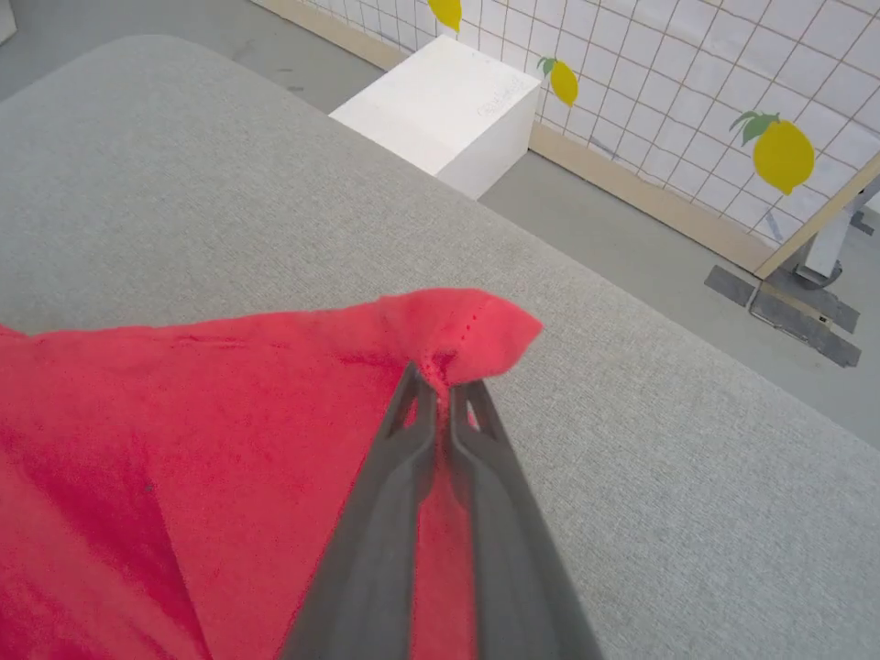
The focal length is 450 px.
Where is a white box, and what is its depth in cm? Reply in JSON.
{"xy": [444, 110], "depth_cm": 74.1}
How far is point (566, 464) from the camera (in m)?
0.262
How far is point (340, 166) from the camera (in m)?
0.380
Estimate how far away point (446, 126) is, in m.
0.721
